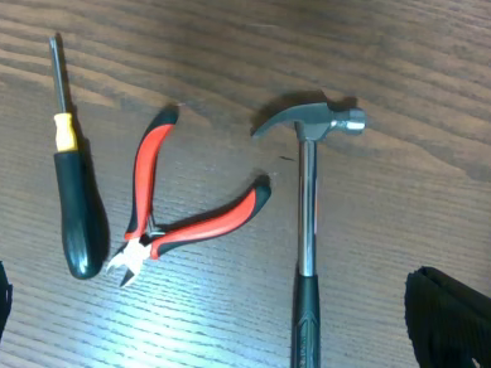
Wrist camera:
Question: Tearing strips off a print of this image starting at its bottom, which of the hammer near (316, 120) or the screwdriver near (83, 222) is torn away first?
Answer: the screwdriver

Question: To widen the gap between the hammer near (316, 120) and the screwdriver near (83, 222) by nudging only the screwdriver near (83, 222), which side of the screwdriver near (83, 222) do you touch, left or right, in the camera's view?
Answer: right

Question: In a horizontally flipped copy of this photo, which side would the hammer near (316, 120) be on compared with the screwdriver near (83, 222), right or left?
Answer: left

